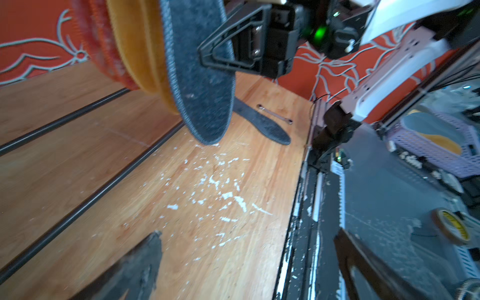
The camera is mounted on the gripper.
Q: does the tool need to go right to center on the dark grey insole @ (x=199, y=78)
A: No
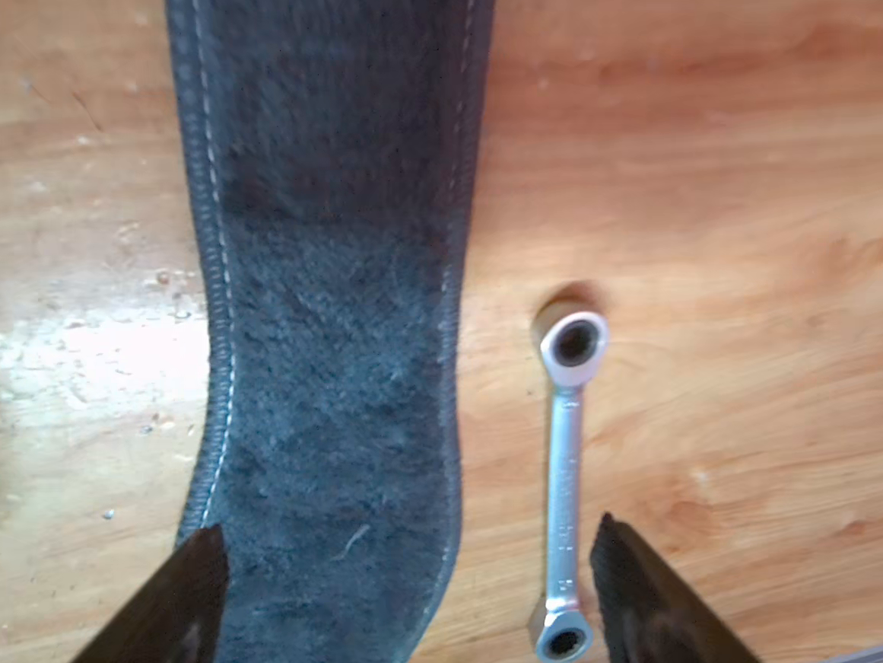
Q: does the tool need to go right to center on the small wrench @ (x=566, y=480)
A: Yes
